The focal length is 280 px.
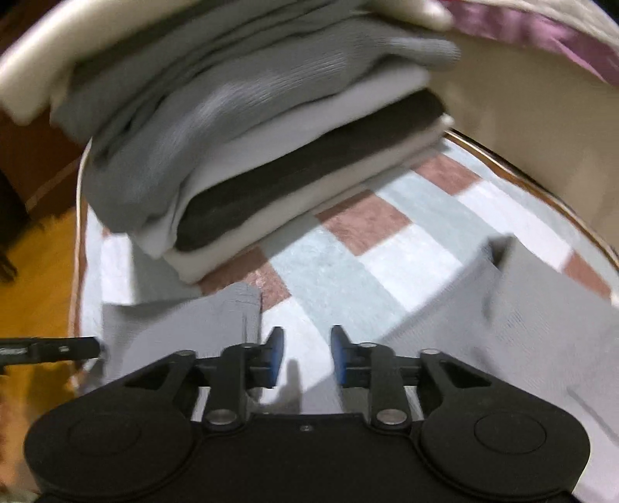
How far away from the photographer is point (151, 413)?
5.4cm

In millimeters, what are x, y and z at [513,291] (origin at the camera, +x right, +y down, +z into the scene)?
(154, 17, 172)

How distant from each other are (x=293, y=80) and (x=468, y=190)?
0.20 meters

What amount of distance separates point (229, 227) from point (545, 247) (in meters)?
0.28

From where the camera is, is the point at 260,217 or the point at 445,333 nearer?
the point at 445,333

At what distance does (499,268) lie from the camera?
0.20m

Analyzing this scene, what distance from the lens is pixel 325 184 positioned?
0.853 feet

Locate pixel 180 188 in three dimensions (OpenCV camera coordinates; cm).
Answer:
(-8.8, -5.8, 18.7)

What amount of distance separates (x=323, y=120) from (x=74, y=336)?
1.043 feet

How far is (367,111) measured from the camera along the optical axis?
0.23 m

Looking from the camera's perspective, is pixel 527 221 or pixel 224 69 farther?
pixel 527 221

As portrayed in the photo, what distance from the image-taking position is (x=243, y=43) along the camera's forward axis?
5.82 inches

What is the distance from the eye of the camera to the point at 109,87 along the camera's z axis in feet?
0.40

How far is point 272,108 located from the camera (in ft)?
0.60

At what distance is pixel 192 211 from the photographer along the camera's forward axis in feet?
0.68

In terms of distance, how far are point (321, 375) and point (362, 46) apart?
248mm

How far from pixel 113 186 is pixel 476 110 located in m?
0.42

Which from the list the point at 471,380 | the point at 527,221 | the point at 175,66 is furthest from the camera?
the point at 527,221

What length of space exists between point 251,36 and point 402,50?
0.438ft

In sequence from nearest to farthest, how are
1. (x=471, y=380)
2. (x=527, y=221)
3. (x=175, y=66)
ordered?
(x=471, y=380) → (x=175, y=66) → (x=527, y=221)

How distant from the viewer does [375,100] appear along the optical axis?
0.718ft

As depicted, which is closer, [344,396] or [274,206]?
[344,396]

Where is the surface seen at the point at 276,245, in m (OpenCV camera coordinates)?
(-0.026, -0.021, 0.260)
